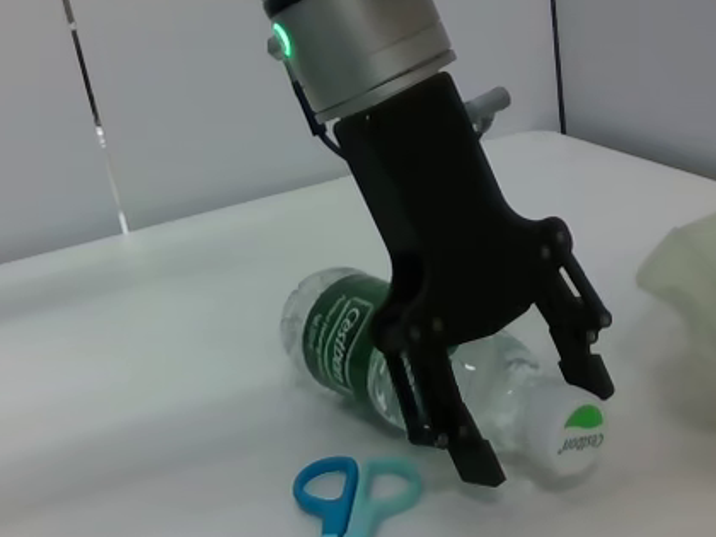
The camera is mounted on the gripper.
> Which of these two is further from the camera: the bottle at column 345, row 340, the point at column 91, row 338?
point at column 91, row 338
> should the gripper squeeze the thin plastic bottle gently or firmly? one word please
gently
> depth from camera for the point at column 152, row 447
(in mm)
494
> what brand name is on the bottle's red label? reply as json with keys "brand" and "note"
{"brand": "Cestbon", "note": "the label is green, not red"}
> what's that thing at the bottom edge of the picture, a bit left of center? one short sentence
it's a pair of scissors, with only the handles in view.
